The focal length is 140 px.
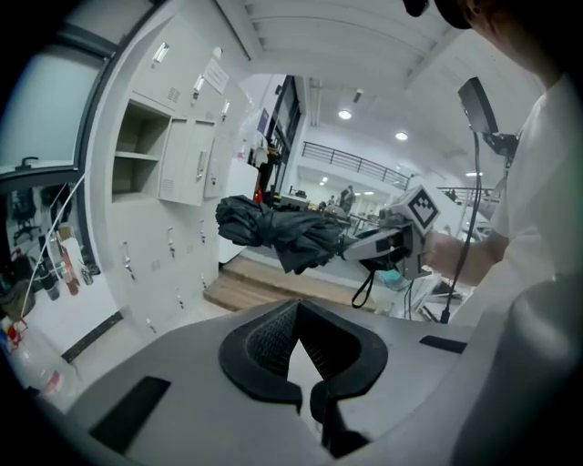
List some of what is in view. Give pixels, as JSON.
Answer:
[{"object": "lockers", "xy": [137, 164]}, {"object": "umbrella", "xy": [274, 233]}]

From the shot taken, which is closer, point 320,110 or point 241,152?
point 241,152

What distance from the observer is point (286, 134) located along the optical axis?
12.344 feet

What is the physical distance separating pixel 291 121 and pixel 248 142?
3.815m

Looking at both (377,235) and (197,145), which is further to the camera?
(197,145)

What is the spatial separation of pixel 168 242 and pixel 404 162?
7189 mm

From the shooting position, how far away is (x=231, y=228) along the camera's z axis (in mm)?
205

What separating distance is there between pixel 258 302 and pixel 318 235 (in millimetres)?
1255

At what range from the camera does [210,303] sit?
1091 mm

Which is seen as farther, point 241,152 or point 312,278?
point 312,278

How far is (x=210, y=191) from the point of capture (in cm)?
87.7

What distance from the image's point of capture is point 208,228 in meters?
0.988

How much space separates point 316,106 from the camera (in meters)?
3.797

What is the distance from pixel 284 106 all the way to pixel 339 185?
3.494 m

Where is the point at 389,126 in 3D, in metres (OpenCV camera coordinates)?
(3.548, -3.926, 3.746)

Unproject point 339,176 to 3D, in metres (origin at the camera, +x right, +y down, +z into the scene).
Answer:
(1.838, -2.278, 5.187)

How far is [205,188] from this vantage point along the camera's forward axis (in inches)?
31.85

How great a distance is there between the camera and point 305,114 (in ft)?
13.684
